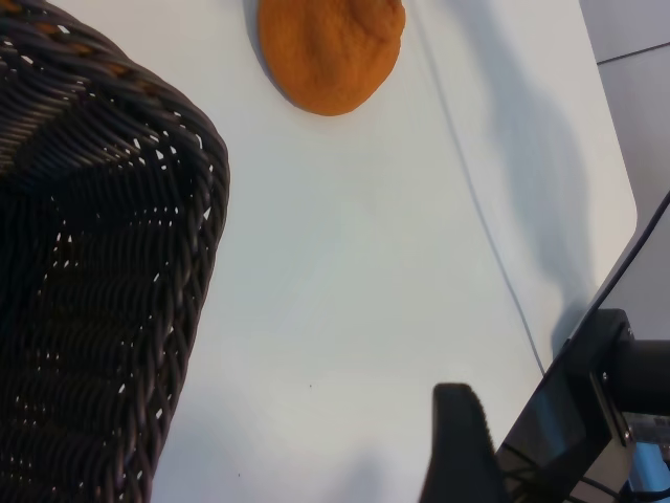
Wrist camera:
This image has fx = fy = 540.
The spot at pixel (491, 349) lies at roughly 51.0 cm from the camera.
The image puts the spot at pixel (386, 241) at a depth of 40.8 cm.
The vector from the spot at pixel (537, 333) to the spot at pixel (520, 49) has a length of 29.5 cm.
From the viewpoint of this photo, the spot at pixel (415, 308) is 43.3 cm away.
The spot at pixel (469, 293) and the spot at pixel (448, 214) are 7.8 cm apart.
